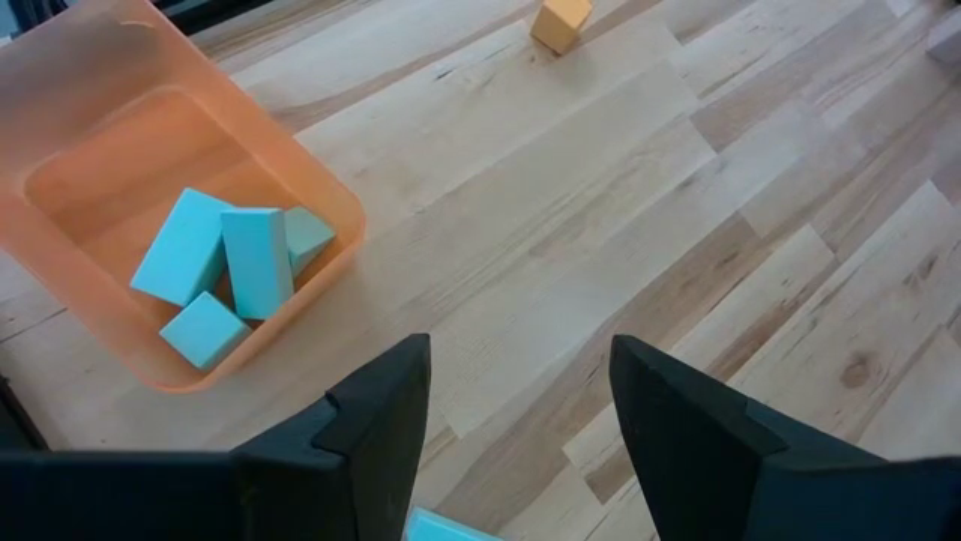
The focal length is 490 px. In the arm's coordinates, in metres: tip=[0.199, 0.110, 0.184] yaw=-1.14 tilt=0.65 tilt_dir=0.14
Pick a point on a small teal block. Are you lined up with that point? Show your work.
Small teal block: pixel (204, 331)
Going straight down, the gripper lands at: (432, 392)
Error right in the image ≈ -0.124 m
Error up in the image ≈ 0.029 m
Image right, in the arm's axes = (cos(yaw), sin(yaw)) = (cos(-1.14), sin(-1.14)) = (0.418, -0.909)
Image up, in the arm's axes = (-sin(yaw), cos(yaw)) = (0.909, 0.418)
Move = error right × image right + error up × image up = -0.124 × (0.418, -0.909) + 0.029 × (0.909, 0.418) = (-0.025, 0.125) m
Goal = tip + move = (0.199, 0.110) + (-0.025, 0.125) = (0.174, 0.235) m
Length of the move = √((-0.025)² + 0.125²) = 0.127 m
Lined up (within 0.02 m)? 0.127 ≥ 0.02, so no
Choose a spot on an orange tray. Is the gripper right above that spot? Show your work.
Orange tray: pixel (131, 125)
Going straight down, the gripper lands at: (432, 392)
Error right in the image ≈ -0.193 m
Error up in the image ≈ 0.160 m
Image right, in the arm's axes = (cos(yaw), sin(yaw)) = (cos(-1.14), sin(-1.14)) = (0.418, -0.909)
Image up, in the arm's axes = (-sin(yaw), cos(yaw)) = (0.909, 0.418)
Move = error right × image right + error up × image up = -0.193 × (0.418, -0.909) + 0.160 × (0.909, 0.418) = (0.065, 0.242) m
Goal = tip + move = (0.199, 0.110) + (0.065, 0.242) = (0.264, 0.352) m
Length of the move = √(0.065² + 0.242²) = 0.251 m
Lined up (within 0.02 m)? 0.251 ≥ 0.02, so no
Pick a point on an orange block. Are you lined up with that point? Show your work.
Orange block: pixel (556, 24)
Going straight down, the gripper lands at: (432, 392)
Error right in the image ≈ 0.082 m
Error up in the image ≈ 0.265 m
Image right, in the arm's axes = (cos(yaw), sin(yaw)) = (cos(-1.14), sin(-1.14)) = (0.418, -0.909)
Image up, in the arm's axes = (-sin(yaw), cos(yaw)) = (0.909, 0.418)
Move = error right × image right + error up × image up = 0.082 × (0.418, -0.909) + 0.265 × (0.909, 0.418) = (0.275, 0.036) m
Goal = tip + move = (0.199, 0.110) + (0.275, 0.036) = (0.474, 0.146) m
Length of the move = √(0.275² + 0.036²) = 0.277 m
Lined up (within 0.02 m)? 0.277 ≥ 0.02, so no
